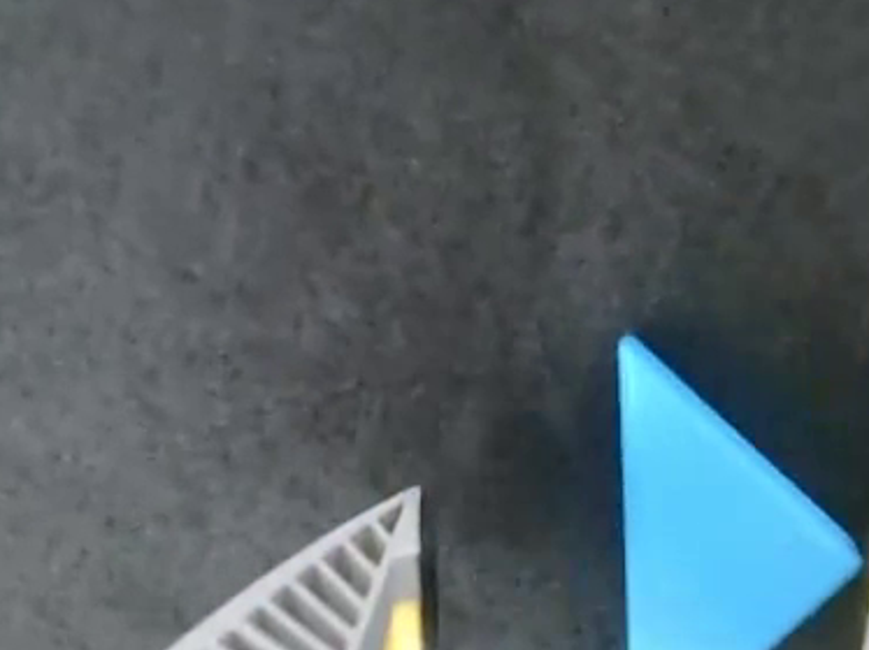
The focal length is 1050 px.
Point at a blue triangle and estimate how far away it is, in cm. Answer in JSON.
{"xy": [737, 558], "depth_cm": 11.9}
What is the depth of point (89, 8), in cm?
12.8
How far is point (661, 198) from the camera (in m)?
0.118
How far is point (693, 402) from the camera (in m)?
0.119
